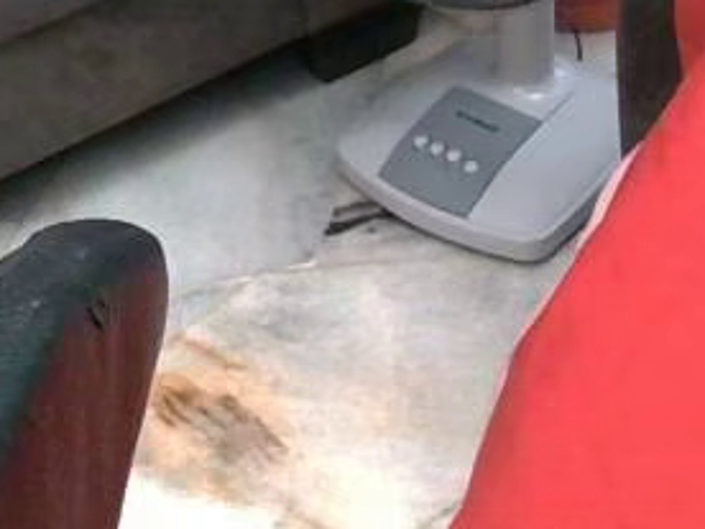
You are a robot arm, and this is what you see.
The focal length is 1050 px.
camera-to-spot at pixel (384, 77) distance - 1014mm
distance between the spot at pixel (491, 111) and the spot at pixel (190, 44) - 261mm
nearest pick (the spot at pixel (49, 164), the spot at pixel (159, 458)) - the spot at pixel (159, 458)
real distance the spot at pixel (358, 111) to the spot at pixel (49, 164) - 294mm
